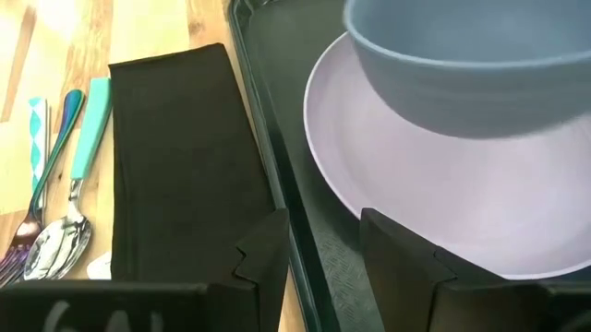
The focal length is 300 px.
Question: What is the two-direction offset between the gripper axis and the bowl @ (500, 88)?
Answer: Right: 3.0 in, then up: 1.7 in.

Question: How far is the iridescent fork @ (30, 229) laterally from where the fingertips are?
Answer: Left: 8.6 in.

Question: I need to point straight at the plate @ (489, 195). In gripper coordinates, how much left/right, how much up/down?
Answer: Right: 5.6 in, then down: 1.8 in.

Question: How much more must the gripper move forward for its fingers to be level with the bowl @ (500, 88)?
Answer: 1.4 in.

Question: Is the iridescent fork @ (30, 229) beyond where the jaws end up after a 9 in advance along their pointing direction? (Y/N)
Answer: N.

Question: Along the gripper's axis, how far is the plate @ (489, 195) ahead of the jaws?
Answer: 4.7 in.

